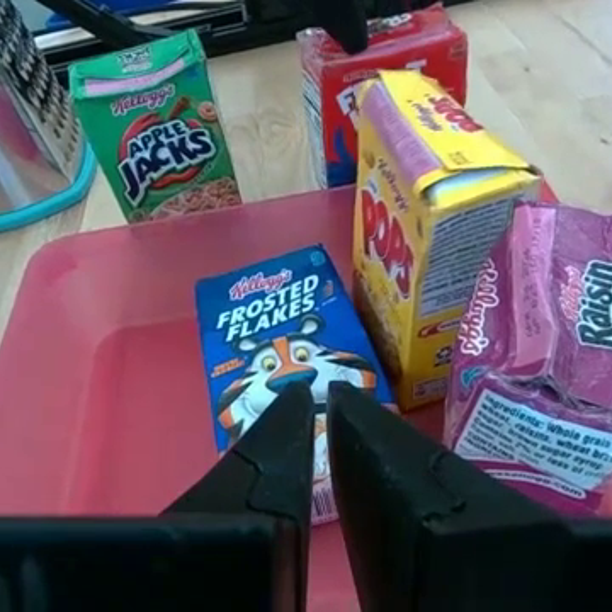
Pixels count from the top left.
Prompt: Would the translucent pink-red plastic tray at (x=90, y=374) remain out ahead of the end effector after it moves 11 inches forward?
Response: no

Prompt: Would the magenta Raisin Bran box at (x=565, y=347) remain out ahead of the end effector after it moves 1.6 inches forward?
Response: no

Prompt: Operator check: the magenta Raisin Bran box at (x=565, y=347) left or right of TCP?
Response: right

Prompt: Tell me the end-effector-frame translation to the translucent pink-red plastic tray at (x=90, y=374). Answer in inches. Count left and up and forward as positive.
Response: [4.1, -3.4, 7.0]

